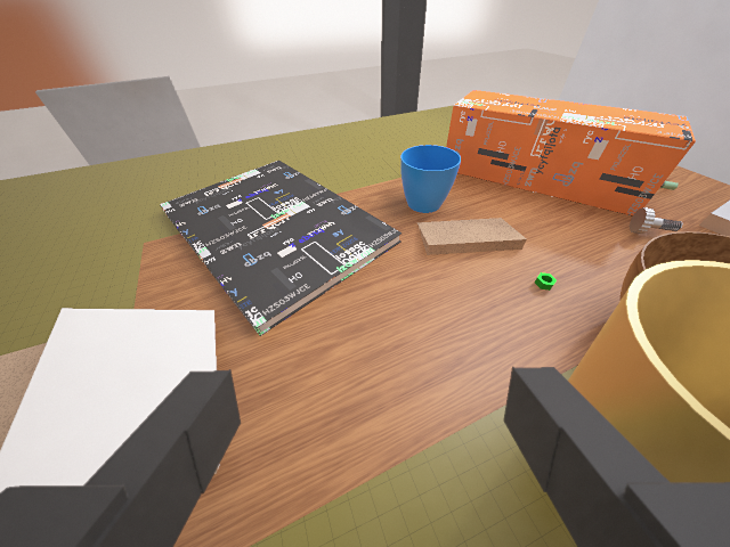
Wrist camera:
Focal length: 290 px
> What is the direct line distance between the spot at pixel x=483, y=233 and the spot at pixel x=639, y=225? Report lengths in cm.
15 cm.
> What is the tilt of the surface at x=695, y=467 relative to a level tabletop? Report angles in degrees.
82 deg.
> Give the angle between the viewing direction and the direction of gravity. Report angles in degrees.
44 deg.
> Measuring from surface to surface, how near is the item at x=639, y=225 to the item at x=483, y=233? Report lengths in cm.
11 cm.
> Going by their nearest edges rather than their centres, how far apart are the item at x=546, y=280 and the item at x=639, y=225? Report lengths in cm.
12 cm.
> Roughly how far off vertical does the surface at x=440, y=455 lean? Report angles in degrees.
90 deg.
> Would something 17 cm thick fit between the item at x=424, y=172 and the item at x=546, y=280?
No.
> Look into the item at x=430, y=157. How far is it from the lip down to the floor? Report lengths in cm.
5 cm.
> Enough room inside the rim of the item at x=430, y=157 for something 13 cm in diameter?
No.
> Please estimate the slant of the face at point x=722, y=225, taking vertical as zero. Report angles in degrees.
1 deg.
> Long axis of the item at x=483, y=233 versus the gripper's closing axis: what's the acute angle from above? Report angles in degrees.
3 deg.
